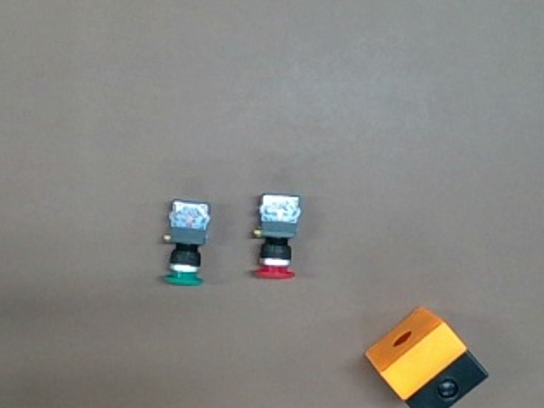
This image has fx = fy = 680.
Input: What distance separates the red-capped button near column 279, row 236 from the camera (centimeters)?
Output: Maybe 63cm.
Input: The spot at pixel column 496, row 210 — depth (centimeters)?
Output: It's about 67cm away.
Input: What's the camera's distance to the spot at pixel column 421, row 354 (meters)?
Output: It's 0.59m away.
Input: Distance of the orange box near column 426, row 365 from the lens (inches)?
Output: Looks like 23in.
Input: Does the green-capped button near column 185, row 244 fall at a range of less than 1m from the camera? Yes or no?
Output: Yes.
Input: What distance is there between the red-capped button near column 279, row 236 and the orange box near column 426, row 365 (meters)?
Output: 0.17m or so.
